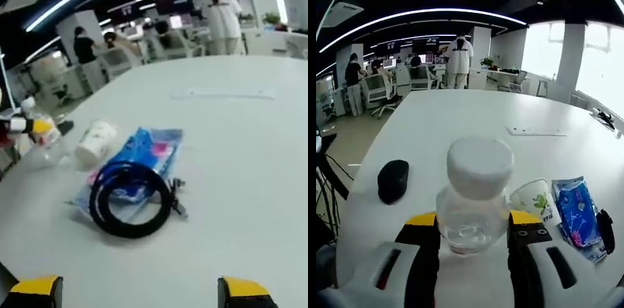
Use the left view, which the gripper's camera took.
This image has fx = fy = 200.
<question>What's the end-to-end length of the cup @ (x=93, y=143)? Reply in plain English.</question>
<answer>10.4 centimeters, roughly.</answer>
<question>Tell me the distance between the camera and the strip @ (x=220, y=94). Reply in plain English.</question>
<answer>46.9 centimeters or so.</answer>
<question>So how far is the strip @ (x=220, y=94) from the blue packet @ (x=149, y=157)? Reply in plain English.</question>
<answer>My estimate is 32.6 centimeters.</answer>
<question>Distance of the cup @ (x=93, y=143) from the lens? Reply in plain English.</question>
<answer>Close to 37.6 centimeters.</answer>
